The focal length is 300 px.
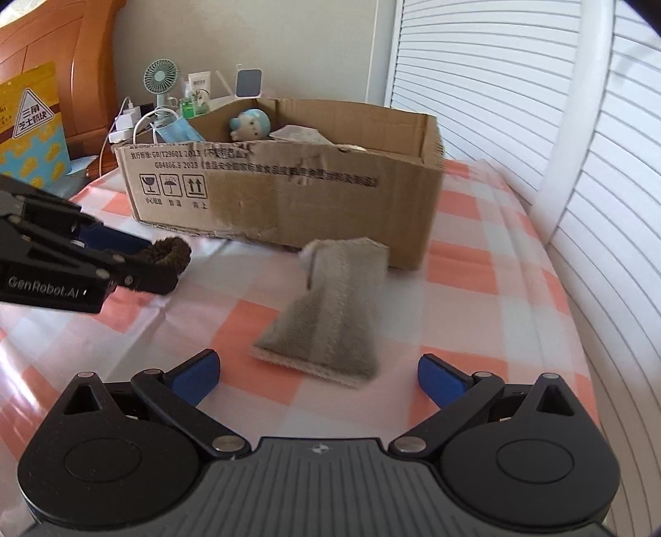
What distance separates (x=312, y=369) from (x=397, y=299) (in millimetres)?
74

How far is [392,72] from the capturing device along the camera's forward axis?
2.549 ft

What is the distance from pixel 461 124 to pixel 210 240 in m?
0.535

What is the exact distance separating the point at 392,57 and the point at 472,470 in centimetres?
103.8

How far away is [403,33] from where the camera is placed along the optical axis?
65.5 centimetres

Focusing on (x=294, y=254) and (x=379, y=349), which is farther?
(x=294, y=254)

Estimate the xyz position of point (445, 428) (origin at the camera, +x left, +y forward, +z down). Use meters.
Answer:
(-0.029, 0.061, 0.033)

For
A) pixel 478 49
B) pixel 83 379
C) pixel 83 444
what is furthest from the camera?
pixel 478 49

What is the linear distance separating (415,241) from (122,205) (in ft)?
0.969

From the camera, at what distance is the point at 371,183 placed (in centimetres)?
16.7

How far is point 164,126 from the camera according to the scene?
0.184 metres

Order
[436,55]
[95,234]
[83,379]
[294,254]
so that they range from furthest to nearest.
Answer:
[436,55] → [294,254] → [95,234] → [83,379]

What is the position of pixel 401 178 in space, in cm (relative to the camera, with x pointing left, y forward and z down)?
(-4.5, 16.0, -5.9)

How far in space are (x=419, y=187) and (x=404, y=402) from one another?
0.377 feet

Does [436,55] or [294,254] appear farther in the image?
[436,55]

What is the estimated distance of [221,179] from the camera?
0.635ft

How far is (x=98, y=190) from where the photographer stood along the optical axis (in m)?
0.300

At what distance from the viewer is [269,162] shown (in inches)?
6.95

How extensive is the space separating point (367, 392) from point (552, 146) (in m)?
0.397

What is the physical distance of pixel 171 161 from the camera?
19.4 centimetres

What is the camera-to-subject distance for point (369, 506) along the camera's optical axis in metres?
0.041

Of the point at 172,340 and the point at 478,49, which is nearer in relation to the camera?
the point at 172,340

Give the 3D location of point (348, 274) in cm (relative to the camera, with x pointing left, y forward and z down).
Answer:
(-1.5, 16.0, -0.5)
